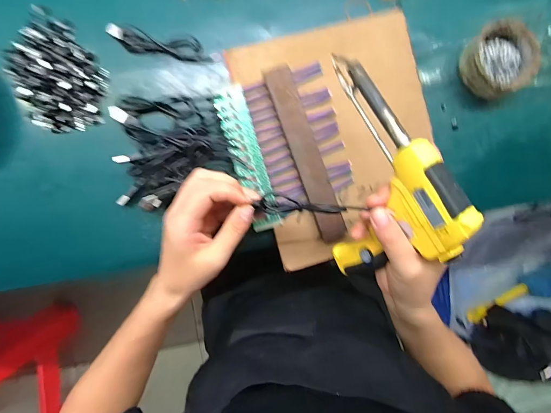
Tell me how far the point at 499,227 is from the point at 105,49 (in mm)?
872

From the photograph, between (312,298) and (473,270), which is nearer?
(312,298)

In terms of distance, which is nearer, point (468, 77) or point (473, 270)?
point (468, 77)

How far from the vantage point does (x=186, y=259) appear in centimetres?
27.4

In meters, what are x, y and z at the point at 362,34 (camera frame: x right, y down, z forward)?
(0.101, -0.196, 0.345)

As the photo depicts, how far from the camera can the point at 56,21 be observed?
0.366 meters

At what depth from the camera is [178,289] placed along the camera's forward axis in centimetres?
29.2

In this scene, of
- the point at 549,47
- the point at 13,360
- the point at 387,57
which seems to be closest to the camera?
the point at 387,57

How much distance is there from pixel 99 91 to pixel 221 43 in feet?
0.479

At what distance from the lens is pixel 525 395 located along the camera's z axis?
0.780 meters

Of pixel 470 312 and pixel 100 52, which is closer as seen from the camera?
pixel 100 52

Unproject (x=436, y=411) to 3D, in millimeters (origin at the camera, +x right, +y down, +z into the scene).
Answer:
(131, 167, 240)

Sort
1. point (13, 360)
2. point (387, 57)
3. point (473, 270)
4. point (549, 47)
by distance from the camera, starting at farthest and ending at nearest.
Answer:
point (13, 360) → point (473, 270) → point (549, 47) → point (387, 57)

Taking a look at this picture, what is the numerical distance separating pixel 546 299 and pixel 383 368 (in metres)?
0.765

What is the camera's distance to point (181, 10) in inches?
14.55

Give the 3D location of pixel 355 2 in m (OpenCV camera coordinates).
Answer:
(0.099, -0.252, 0.373)

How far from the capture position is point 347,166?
35.7 cm

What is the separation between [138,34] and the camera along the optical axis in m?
0.360

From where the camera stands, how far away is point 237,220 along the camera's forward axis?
0.917 feet

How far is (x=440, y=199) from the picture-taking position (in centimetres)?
21.5

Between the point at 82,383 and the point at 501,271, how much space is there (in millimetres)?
865

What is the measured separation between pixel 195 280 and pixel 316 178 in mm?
162

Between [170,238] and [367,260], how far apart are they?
177mm
